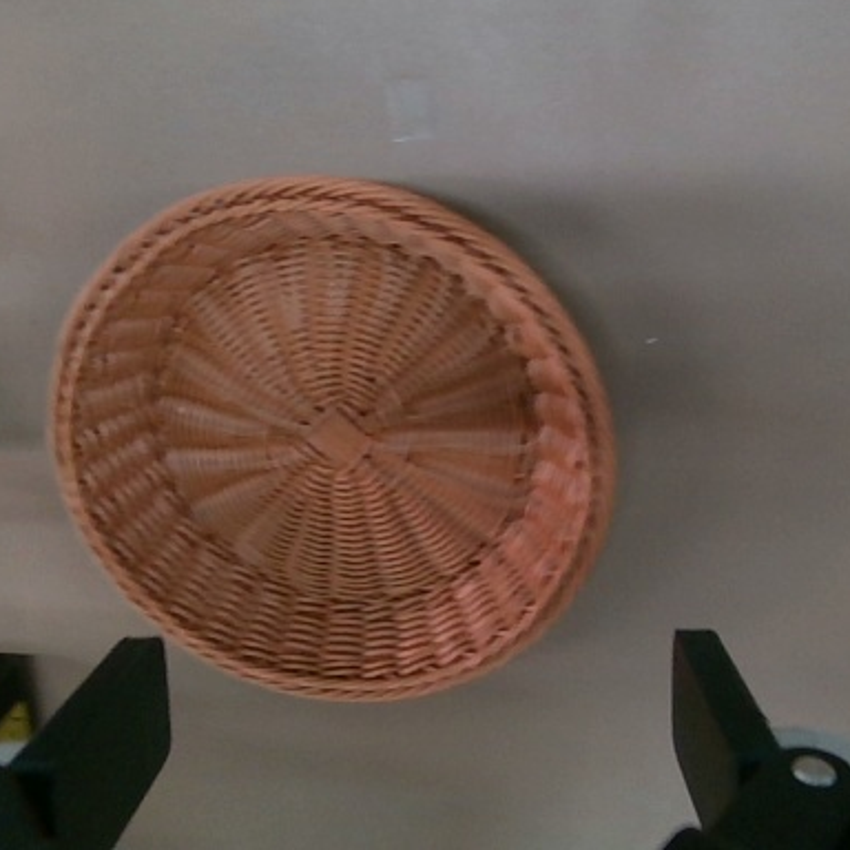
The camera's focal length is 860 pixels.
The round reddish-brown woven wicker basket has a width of two hundred ninety-three millimetres.
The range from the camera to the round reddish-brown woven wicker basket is four hundred eighty-nine millimetres.
